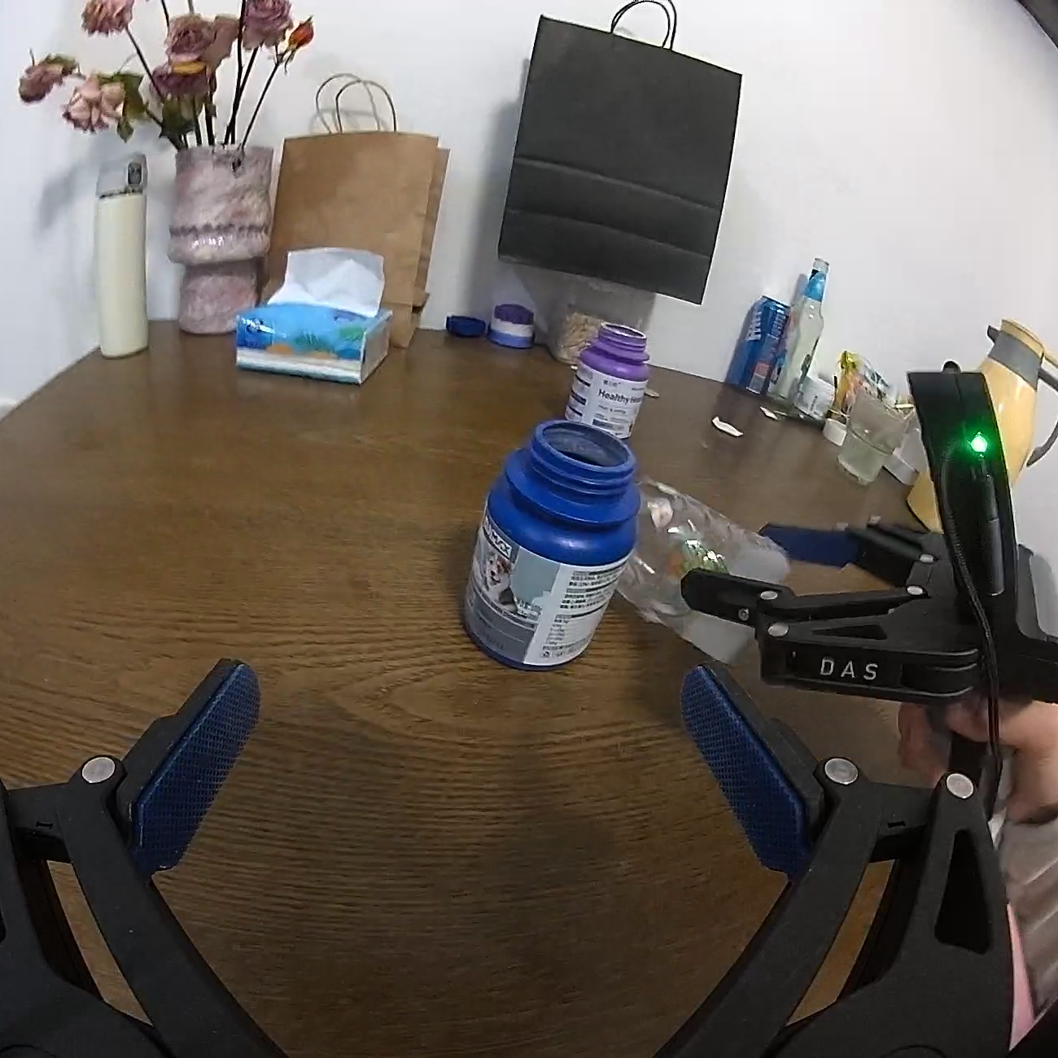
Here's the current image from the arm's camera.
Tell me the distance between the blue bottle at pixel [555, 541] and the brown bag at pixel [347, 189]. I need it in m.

0.527 m

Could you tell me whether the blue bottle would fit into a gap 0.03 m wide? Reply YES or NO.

NO

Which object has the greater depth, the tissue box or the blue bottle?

the tissue box

